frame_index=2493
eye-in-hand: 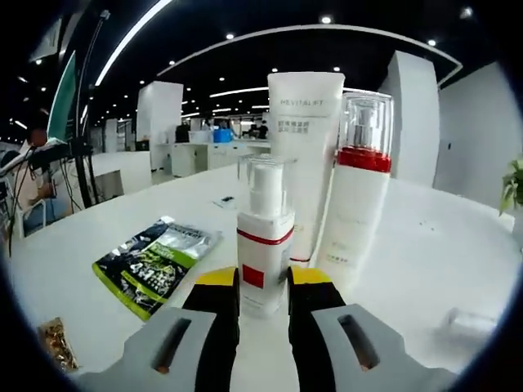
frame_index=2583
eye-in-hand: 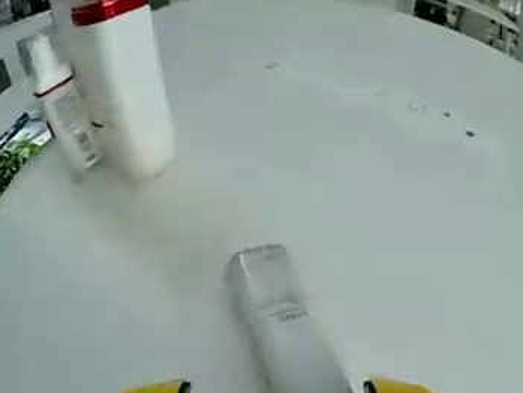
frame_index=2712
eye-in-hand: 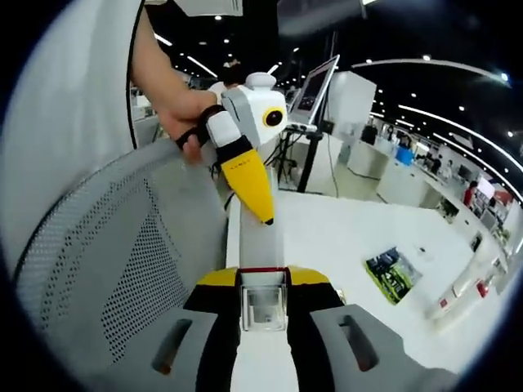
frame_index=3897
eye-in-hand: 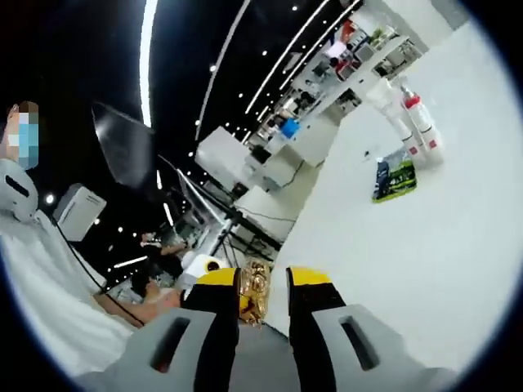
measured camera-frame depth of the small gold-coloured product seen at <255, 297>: 0.129 m
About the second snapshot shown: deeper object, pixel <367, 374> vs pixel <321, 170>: pixel <321, 170>
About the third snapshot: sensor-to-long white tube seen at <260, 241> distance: 0.106 m
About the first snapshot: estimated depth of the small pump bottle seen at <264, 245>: 0.087 m
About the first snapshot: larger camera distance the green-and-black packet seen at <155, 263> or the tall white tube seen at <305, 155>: the green-and-black packet
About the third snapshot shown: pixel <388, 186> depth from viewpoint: 2.353 m
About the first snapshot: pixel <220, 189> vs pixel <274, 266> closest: pixel <274, 266>
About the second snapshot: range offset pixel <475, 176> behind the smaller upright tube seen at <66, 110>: 0.037 m
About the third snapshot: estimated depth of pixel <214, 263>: 0.250 m
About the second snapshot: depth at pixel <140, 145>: 0.191 m
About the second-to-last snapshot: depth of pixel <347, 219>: 0.412 m
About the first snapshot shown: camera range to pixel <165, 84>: 3.459 m
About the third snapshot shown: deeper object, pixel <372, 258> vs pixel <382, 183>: pixel <382, 183>
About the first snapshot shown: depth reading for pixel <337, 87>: 0.099 m
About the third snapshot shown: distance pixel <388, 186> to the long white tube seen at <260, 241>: 3.093 m
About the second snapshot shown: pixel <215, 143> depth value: 0.238 m
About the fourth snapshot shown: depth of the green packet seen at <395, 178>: 0.303 m
